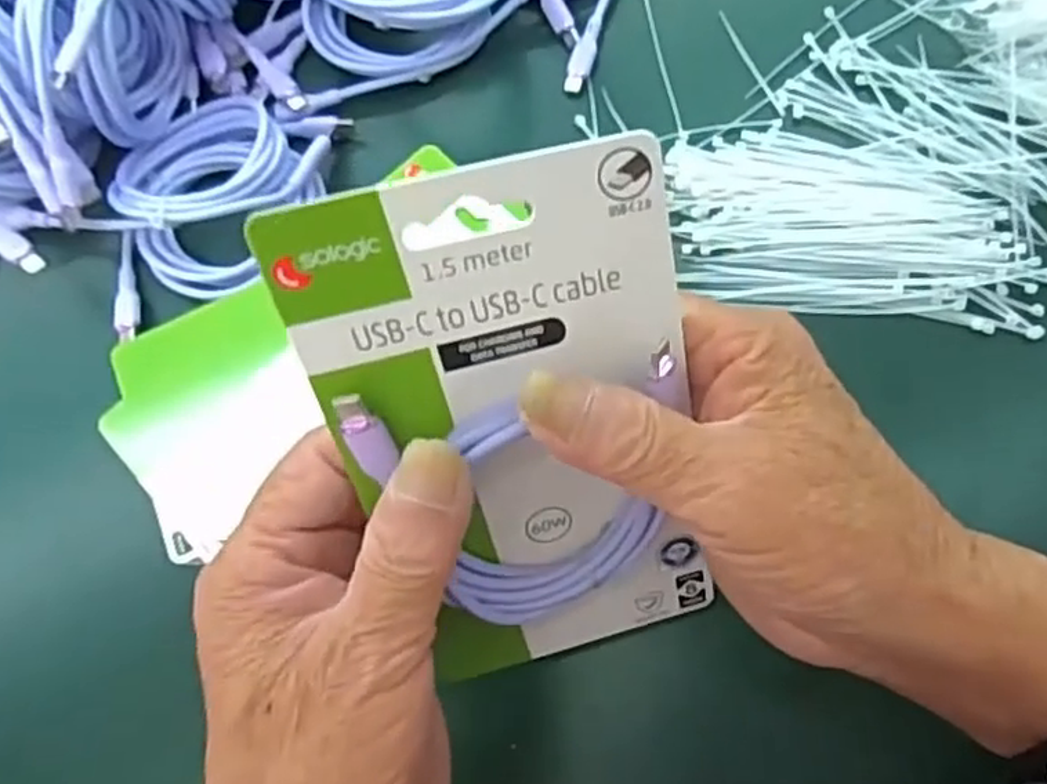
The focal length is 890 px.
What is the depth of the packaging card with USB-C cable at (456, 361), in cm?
25.7
